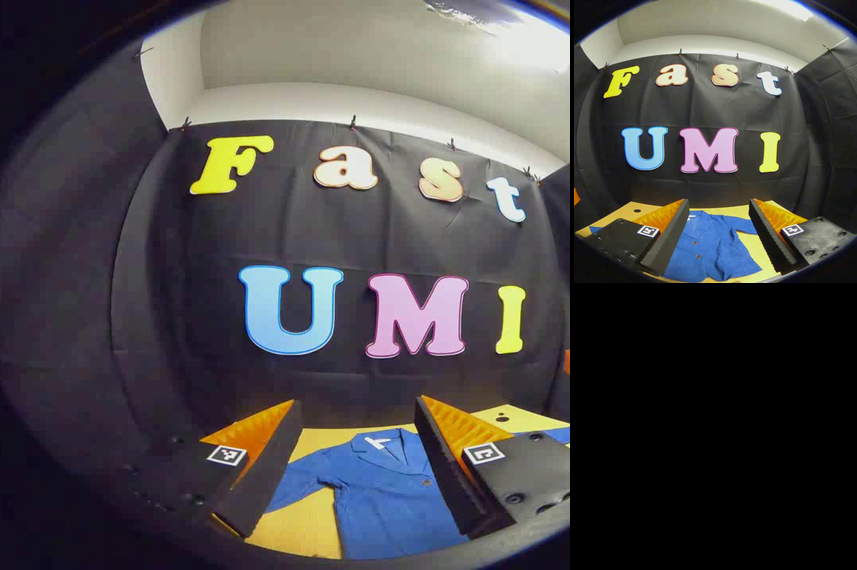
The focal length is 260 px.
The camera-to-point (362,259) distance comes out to 70.9 centimetres.
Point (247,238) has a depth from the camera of 77.0 centimetres.
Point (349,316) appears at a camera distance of 70.9 centimetres.
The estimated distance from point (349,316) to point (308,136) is 71.6 centimetres.
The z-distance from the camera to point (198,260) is 80.4 centimetres.
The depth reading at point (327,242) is 72.7 centimetres.
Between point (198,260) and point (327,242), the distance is 42.0 centimetres.
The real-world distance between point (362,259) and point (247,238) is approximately 36.0 centimetres.
